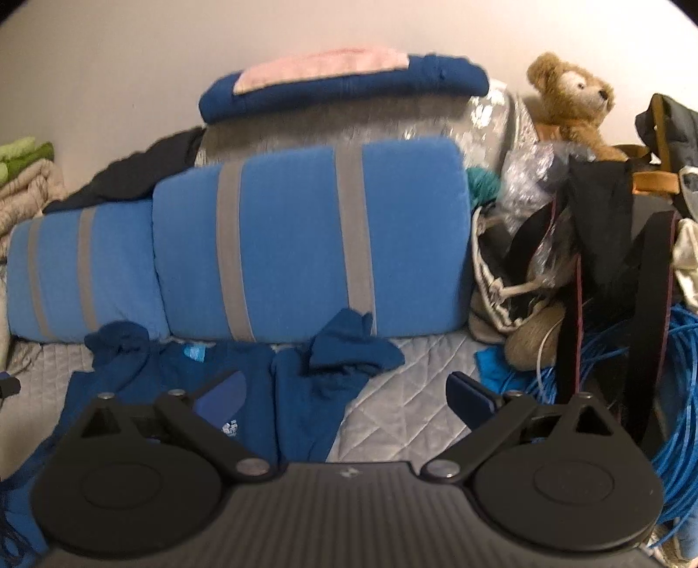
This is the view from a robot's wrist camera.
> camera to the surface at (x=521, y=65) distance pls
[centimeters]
61.5 centimeters.
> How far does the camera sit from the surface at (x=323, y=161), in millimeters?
503 millimeters.
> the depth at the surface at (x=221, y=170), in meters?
0.528 meters.
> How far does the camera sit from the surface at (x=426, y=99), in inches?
20.5 inches.
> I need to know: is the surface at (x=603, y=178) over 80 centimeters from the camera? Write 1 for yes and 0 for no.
0
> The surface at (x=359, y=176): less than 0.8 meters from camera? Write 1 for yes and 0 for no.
1
